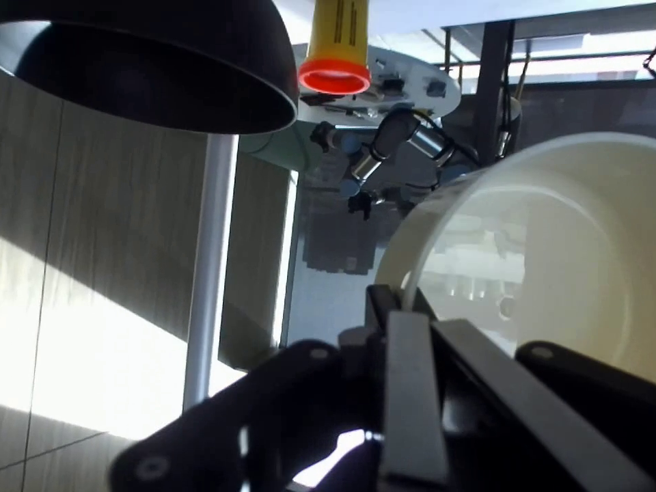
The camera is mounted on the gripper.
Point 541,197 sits 0.2 m from the camera.
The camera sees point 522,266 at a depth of 0.2 m.
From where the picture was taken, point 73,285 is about 2.2 m away.
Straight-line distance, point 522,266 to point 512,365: 0.1 m.
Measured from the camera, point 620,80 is 2.8 m away.
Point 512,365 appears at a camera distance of 0.1 m.
